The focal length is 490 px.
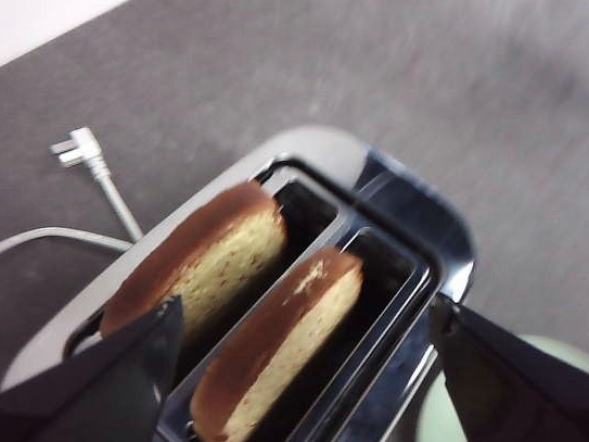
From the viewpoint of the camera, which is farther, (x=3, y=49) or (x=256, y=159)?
(x=3, y=49)

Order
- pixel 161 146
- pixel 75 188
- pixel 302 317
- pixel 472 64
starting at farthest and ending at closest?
pixel 472 64, pixel 161 146, pixel 75 188, pixel 302 317

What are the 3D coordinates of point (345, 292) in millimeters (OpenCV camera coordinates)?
(25, 35, 242)

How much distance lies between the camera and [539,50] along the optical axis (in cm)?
65.3

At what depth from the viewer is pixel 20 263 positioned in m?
0.45

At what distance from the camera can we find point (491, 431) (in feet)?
0.33

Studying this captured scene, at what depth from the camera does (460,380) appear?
11.3 cm

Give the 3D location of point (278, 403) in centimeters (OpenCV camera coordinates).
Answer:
(-0.8, 8.5, 23.4)

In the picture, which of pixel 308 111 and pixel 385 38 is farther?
pixel 385 38

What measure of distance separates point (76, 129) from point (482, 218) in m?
0.44

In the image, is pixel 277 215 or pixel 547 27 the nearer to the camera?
pixel 277 215

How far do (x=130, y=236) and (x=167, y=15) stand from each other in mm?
315

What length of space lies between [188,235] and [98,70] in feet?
1.39

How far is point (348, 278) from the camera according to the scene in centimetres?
23.4

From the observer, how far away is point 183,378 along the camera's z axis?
24.5 centimetres

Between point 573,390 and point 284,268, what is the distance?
0.705ft

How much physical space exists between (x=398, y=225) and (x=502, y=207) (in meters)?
0.28

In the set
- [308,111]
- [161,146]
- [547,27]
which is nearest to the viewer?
[161,146]

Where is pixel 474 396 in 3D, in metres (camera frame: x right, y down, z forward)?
(0.039, 0.038, 0.106)

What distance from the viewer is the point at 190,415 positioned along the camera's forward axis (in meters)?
0.23

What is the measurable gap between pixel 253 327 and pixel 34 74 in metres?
0.49

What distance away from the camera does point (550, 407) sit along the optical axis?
7.9 centimetres

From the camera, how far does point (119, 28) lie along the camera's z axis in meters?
0.60
